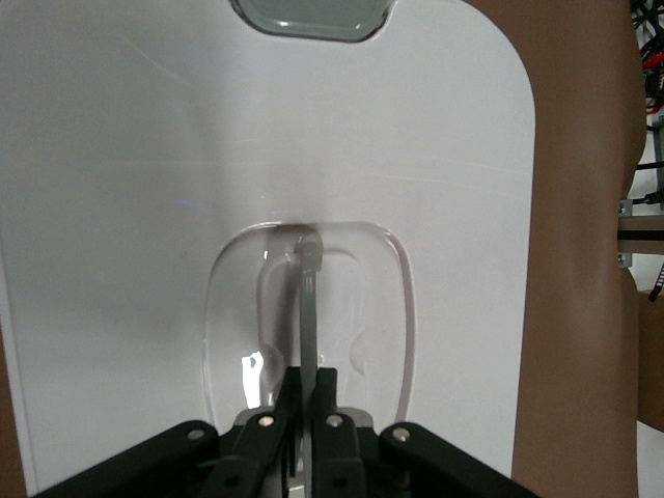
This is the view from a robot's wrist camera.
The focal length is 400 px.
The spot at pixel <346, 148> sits 18 centimeters from the camera.
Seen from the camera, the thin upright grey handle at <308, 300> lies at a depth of 17 centimeters.
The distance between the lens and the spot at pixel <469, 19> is 19 centimeters.
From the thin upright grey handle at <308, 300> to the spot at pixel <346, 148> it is 7 centimeters.
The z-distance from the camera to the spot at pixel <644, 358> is 48 centimeters.
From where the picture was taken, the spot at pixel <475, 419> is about 22 centimeters away.
